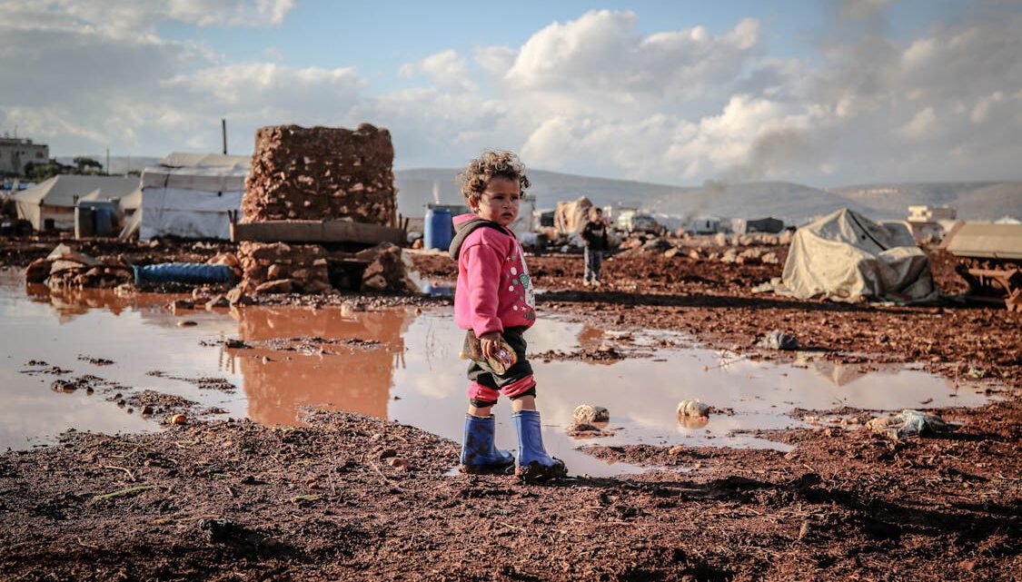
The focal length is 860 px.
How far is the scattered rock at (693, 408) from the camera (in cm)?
576.2
